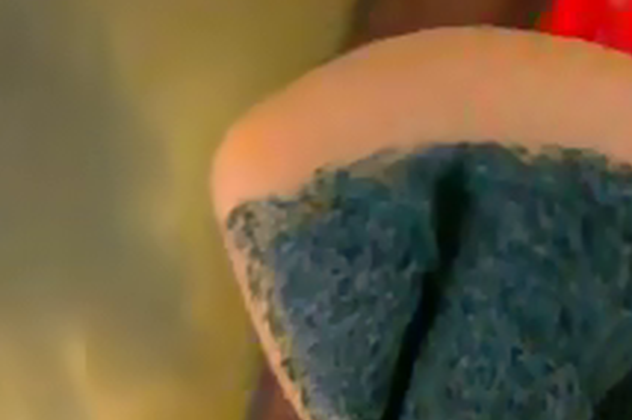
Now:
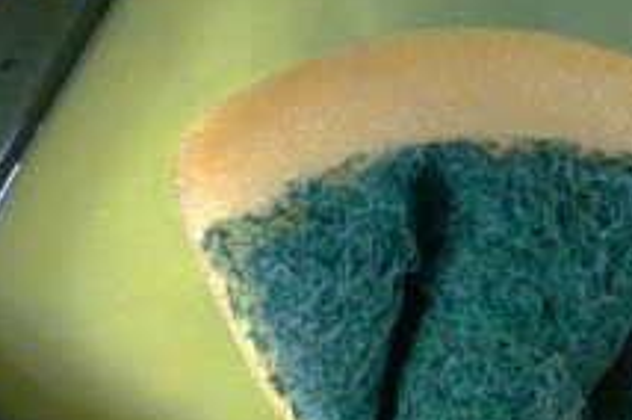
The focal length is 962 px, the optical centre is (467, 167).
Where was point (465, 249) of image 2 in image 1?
moved
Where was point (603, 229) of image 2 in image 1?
moved
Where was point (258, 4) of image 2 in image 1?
out of view
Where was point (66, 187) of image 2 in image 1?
out of view
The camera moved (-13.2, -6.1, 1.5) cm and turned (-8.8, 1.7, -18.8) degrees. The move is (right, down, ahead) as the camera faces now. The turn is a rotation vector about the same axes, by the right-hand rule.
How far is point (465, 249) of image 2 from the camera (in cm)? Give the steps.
In image 1: it moved, so can't triangulate
Depth by eye ≈ 7.3 cm
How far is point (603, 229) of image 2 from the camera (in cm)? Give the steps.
In image 1: it moved, so can't triangulate
Depth by eye ≈ 7.3 cm
